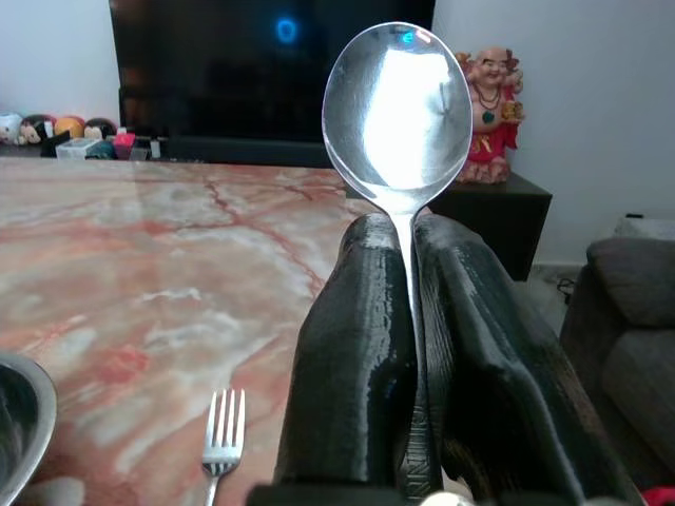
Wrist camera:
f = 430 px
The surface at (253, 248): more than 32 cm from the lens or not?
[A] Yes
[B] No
A
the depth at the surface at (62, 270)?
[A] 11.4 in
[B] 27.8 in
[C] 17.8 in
C
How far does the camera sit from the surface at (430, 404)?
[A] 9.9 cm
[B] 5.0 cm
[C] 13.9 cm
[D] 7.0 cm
D
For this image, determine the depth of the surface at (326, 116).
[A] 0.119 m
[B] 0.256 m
A
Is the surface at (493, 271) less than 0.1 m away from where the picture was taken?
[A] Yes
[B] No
A
